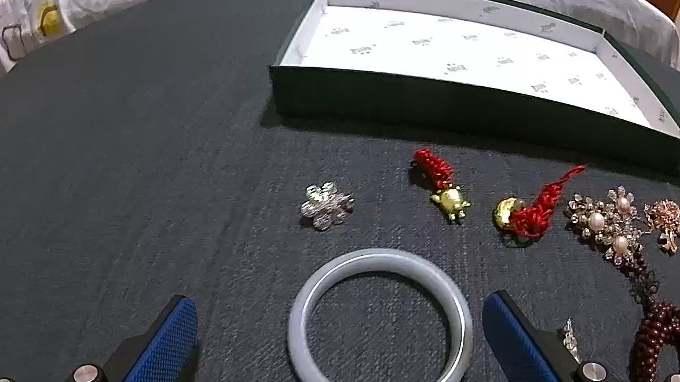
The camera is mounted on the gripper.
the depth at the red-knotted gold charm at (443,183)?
170 mm
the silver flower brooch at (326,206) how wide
22 mm
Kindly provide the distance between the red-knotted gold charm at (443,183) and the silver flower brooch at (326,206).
59 mm
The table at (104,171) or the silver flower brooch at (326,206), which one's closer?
the silver flower brooch
